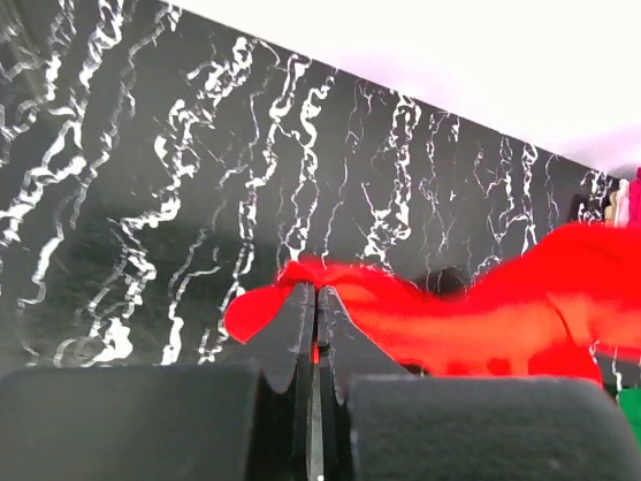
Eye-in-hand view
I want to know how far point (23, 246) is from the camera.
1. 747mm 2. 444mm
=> 2.
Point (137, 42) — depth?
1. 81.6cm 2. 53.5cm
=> 2.
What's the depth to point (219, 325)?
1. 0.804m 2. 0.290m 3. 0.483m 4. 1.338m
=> 3.
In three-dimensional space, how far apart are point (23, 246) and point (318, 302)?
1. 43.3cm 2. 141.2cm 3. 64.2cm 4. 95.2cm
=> 1.
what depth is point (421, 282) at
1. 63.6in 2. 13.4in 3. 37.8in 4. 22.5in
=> 4.
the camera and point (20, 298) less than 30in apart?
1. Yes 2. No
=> 1.
